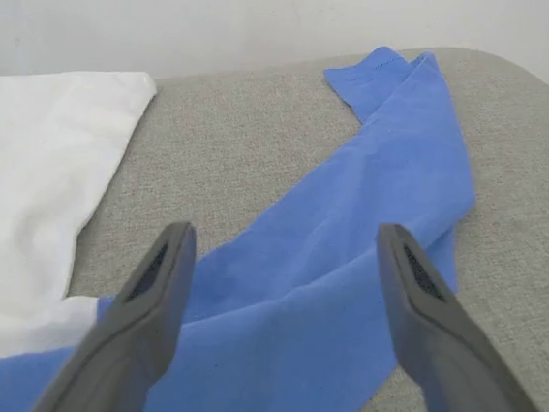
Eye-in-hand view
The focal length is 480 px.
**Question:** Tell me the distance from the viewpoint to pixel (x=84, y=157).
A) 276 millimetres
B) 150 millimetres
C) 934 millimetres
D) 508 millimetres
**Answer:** A) 276 millimetres

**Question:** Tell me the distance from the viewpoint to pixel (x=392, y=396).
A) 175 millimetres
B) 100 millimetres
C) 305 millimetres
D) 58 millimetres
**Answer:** A) 175 millimetres

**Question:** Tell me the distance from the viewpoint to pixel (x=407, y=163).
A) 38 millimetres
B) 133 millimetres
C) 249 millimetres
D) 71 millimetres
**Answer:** C) 249 millimetres

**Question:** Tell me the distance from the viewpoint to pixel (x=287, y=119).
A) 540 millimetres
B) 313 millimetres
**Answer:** B) 313 millimetres

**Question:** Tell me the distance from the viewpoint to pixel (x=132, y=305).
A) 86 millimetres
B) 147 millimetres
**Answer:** A) 86 millimetres

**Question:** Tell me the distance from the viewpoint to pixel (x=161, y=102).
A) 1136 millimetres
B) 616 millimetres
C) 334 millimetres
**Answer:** C) 334 millimetres

